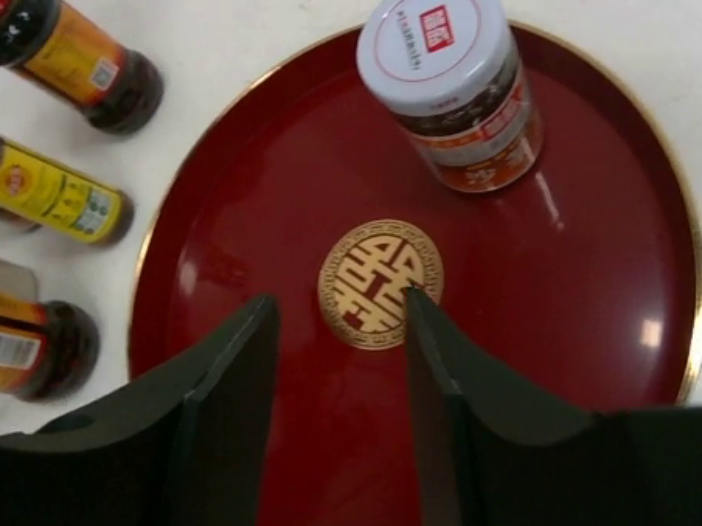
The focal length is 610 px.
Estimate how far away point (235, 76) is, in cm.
43.0
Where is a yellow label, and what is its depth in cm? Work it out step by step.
Position in the image: (31, 185)
Edge pixels: (38, 222), (63, 167)
Apparent size = √((63 − 38)² + (222 − 167)²) = 60 px
Actual size ≈ 3.7 cm
Depth = focal length × actual size / apparent size = 610 × 3.7 / 60 = 37.6 cm
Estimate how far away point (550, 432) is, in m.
0.065
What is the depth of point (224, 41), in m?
0.448
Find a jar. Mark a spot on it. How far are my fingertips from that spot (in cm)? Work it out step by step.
Where the fingertips would meet: at (339, 305), depth ≈ 14.9 cm
Jar: at (438, 56), depth ≈ 23.7 cm
Ahead = object depth − fingertip depth = 23.7 − 14.9 = 8.8 cm
Right of the fingertips ≈ 3.6 cm
Down from the fingertips ≈ -8.5 cm
Distance = √(ahead² + right² + down²) = √(8.8² + 3.6² + (-8.5)²) = 12.8 cm
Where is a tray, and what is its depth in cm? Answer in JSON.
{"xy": [569, 270], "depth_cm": 28.3}
